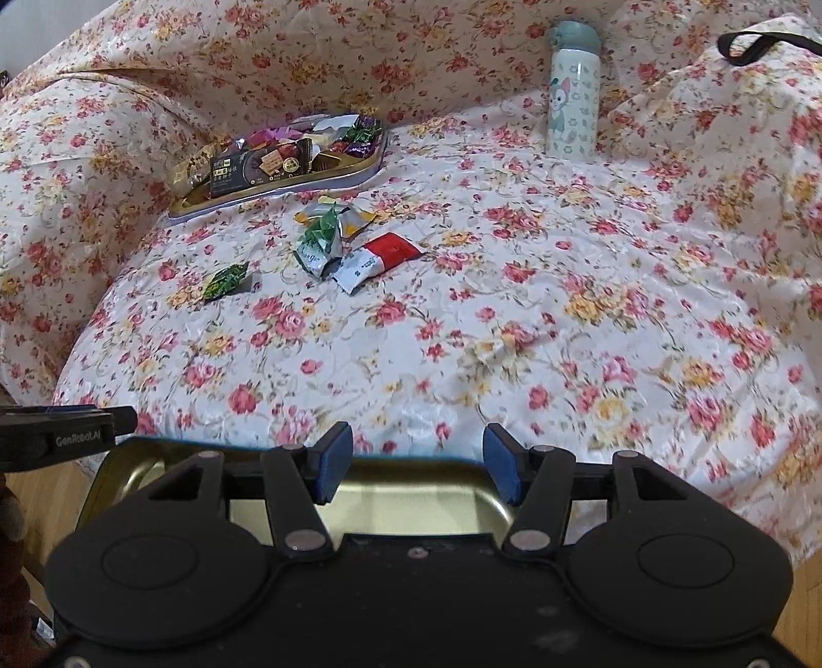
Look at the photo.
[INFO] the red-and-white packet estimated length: 7.0cm.
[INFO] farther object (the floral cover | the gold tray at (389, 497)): The floral cover.
